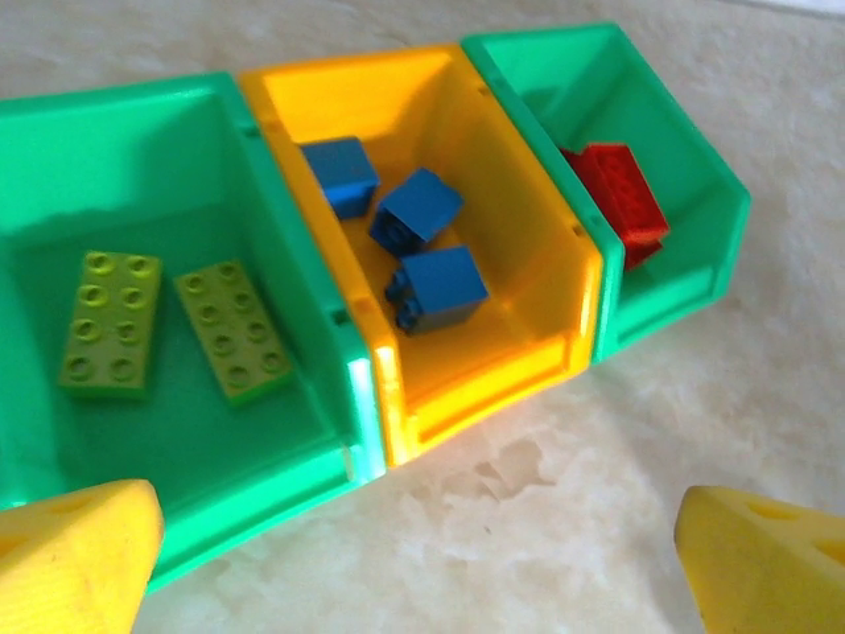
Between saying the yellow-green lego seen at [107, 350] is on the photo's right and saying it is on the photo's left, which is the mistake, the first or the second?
the first

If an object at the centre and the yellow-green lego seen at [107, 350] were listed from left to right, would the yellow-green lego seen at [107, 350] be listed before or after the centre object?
before

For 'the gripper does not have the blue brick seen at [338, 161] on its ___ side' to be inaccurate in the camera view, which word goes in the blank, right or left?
left

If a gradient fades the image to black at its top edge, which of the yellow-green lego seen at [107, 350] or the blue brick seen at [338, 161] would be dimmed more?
the blue brick

